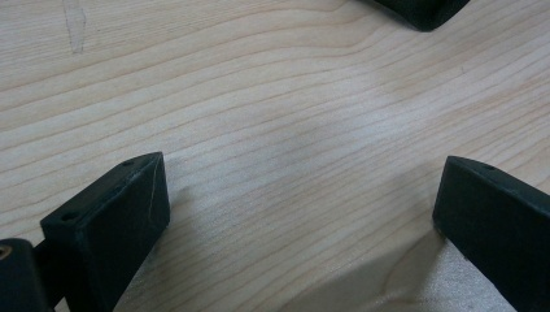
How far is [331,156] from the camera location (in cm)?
11.0

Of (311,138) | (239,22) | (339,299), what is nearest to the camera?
(339,299)

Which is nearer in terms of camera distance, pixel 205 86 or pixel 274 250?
pixel 274 250

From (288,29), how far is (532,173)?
119 mm

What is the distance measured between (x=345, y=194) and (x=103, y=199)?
7.7cm

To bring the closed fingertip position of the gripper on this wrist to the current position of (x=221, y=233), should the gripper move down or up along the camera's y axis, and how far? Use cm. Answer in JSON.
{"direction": "down", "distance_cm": 2.0}

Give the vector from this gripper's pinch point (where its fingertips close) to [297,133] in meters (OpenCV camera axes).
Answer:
(0.000, -0.017, 0.001)

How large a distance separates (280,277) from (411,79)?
0.328 ft

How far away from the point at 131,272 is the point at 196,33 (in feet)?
0.364

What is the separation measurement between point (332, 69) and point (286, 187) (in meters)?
0.060

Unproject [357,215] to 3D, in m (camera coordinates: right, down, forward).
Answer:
(0.030, 0.021, 0.101)

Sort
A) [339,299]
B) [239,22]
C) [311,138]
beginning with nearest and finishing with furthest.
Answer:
[339,299] < [311,138] < [239,22]

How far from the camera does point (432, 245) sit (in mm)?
97

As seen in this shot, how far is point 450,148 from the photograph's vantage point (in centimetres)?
11.1

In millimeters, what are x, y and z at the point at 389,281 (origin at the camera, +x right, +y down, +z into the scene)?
(38, 41, 93)

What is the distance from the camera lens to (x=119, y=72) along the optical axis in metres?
0.127

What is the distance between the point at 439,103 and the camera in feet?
0.393

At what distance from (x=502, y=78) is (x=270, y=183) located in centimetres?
11.5

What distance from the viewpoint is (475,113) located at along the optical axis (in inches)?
4.64

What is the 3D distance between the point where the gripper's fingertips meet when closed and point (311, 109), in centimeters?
2.8

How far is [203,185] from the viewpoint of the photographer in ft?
0.348

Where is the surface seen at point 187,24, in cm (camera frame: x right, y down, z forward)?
(-4.4, -6.5, 13.9)

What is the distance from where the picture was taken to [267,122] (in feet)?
0.382

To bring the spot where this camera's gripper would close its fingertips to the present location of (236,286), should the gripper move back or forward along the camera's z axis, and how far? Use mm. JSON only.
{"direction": "back", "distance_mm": 21}

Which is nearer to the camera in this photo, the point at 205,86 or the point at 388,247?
the point at 388,247

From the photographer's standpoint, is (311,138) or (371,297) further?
(311,138)

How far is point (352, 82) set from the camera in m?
0.124
